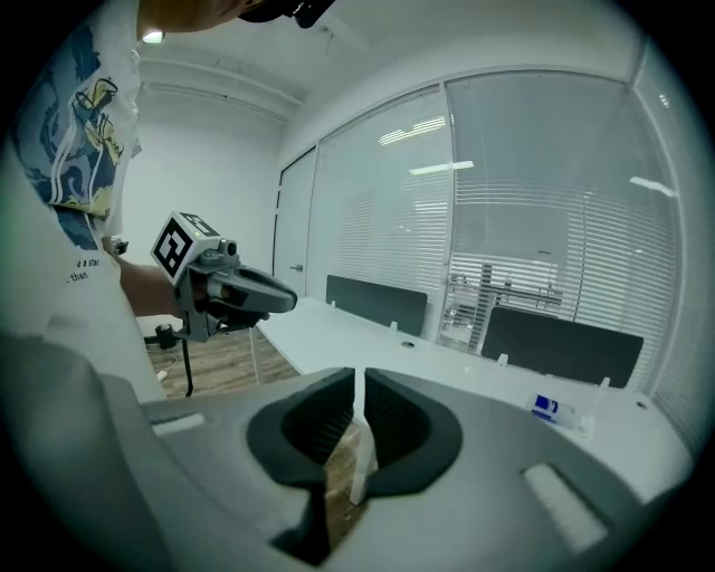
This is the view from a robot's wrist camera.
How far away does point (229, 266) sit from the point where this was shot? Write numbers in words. eighteen centimetres
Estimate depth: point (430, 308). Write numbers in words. eighty-two centimetres
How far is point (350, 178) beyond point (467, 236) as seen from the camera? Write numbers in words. forty-six centimetres
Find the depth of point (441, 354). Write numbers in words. sixty-nine centimetres
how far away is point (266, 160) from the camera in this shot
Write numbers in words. one hundred ninety-six centimetres
